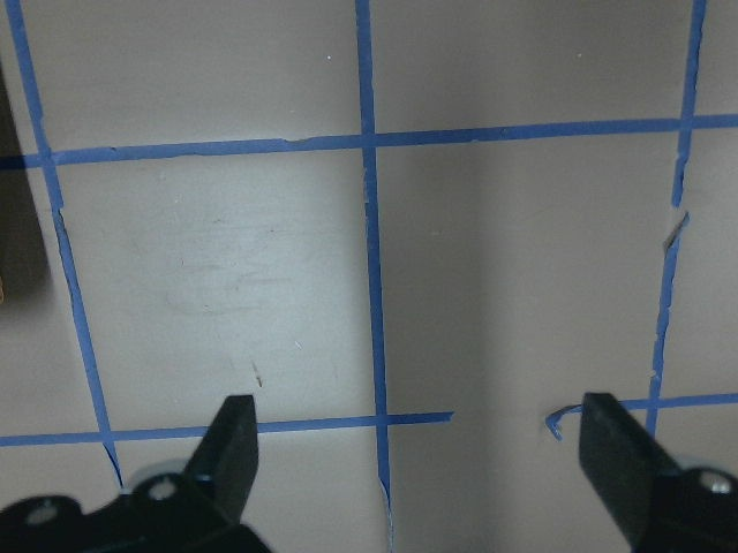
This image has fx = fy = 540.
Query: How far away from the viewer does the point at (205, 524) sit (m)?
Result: 0.085 m
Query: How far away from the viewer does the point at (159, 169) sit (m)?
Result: 0.397 m
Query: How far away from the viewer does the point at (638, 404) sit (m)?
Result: 0.466 m
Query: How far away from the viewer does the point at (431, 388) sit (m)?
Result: 0.457 m
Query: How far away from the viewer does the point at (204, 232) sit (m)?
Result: 0.412 m
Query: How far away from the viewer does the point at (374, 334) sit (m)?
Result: 0.441 m
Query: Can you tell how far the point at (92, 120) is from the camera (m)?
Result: 0.385 m
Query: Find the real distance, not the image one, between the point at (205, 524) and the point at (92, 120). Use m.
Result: 0.379 m
